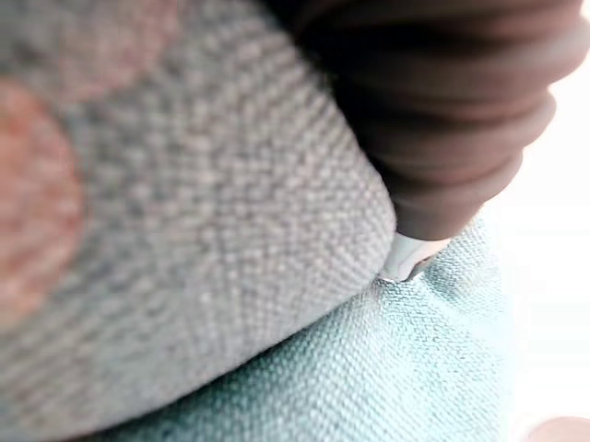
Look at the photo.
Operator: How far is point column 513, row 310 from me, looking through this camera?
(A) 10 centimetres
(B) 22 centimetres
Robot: (A) 10 centimetres
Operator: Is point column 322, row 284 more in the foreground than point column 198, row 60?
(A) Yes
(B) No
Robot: (B) No
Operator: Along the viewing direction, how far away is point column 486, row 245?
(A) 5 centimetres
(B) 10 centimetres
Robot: (B) 10 centimetres
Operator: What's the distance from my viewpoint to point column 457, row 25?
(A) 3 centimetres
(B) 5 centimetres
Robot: (B) 5 centimetres
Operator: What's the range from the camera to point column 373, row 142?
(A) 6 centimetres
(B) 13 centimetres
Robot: (A) 6 centimetres
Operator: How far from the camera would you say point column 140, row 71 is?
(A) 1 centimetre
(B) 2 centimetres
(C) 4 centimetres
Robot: (C) 4 centimetres
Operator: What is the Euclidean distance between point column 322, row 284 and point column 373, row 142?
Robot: 4 centimetres
